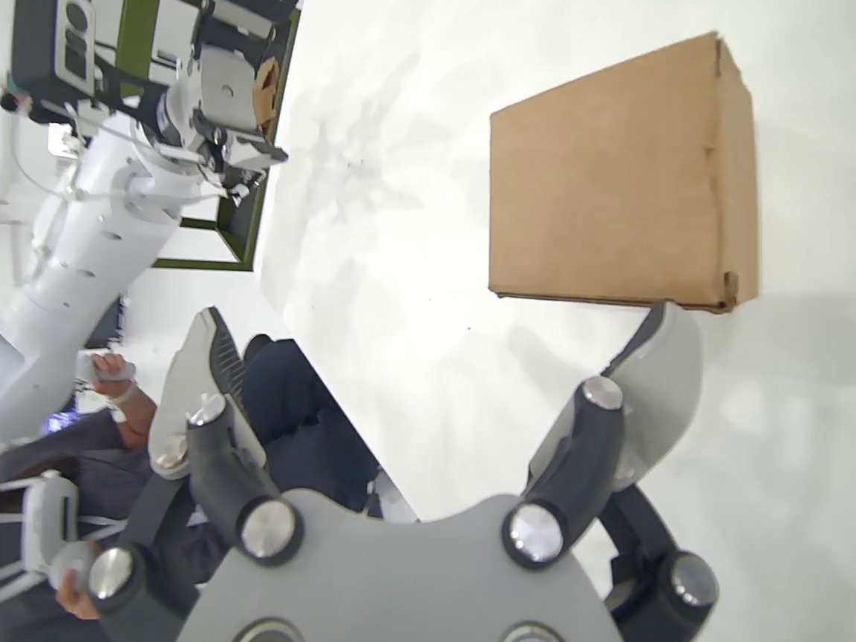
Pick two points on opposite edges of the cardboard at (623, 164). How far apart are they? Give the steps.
Real size ≈ 8.1 cm
Edge pixels: (623, 62), (623, 302)
Size in the image = 302 − 62 = 240 px
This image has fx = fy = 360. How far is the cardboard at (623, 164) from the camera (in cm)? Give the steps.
Depth = focal length × real size / size in the image = 360 × 8.1 / 240 = 12.2 cm
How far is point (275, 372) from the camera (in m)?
0.730
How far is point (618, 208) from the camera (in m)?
0.119
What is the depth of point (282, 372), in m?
0.716
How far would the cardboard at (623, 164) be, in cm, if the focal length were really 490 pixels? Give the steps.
Depth = focal length × real size / size in the image = 490 × 8.1 / 240 = 16.5 cm
